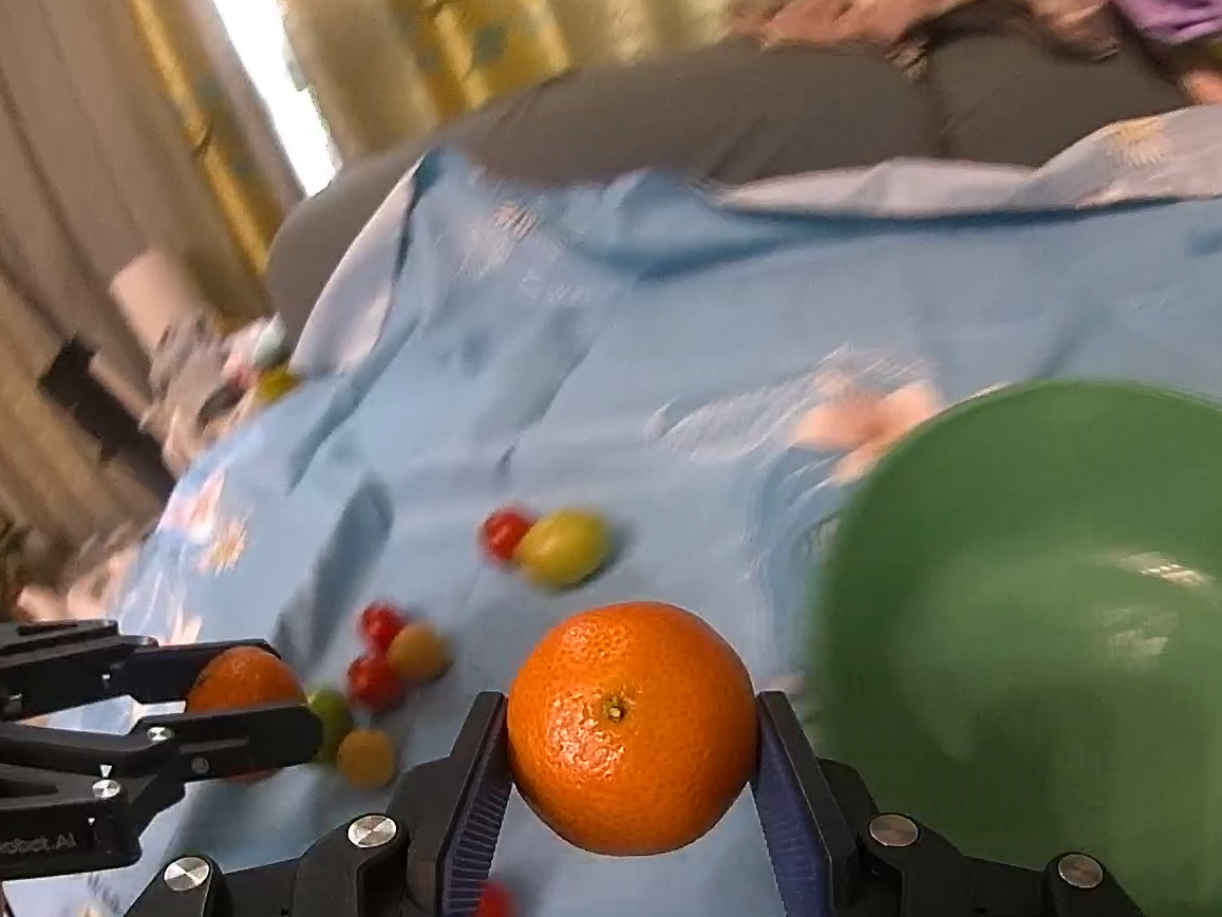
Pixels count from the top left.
- I need the width of the orange at pixel (634, 727).
- 0.04 m
- Which is closest to the camera between the orange at pixel (634, 727) and the light blue flowered cloth at pixel (637, 320)?
- the orange
